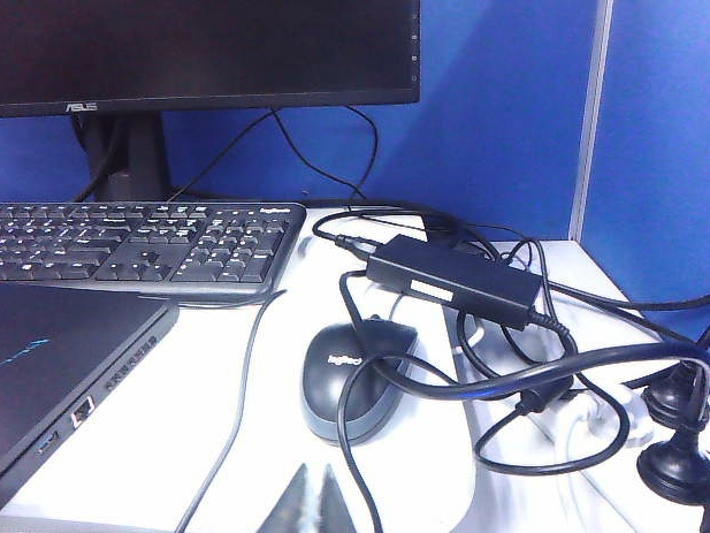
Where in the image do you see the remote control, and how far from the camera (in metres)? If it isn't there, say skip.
skip
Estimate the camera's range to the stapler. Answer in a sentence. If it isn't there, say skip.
skip
